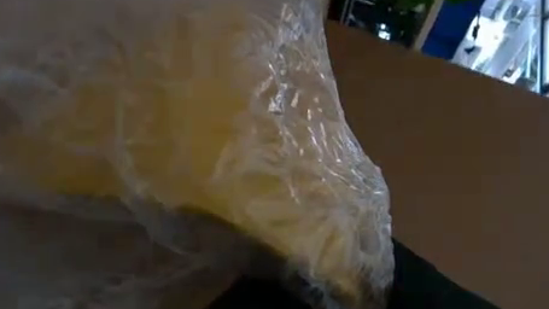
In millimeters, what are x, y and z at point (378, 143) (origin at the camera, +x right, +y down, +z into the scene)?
(67, -7, 249)

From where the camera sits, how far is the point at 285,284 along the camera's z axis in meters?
0.066

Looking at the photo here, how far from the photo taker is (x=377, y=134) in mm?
252

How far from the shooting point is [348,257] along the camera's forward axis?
0.227ft

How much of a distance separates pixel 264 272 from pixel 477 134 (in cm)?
23.8

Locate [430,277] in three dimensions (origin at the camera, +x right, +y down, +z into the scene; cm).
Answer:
(2.7, 2.1, 6.7)

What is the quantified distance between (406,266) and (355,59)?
0.782ft

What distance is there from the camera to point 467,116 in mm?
267

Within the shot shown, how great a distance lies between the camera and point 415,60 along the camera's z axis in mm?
294

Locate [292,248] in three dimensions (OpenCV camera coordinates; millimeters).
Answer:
(3, 16, 68)

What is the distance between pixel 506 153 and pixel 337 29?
15.2 centimetres

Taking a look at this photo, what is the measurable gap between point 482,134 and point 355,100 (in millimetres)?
88

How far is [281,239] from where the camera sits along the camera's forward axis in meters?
0.069

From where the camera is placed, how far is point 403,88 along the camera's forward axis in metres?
0.276

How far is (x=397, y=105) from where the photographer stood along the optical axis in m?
0.267

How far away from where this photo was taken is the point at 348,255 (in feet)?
0.228

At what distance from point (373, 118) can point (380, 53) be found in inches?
2.57

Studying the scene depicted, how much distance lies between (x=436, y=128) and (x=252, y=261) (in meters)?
0.221
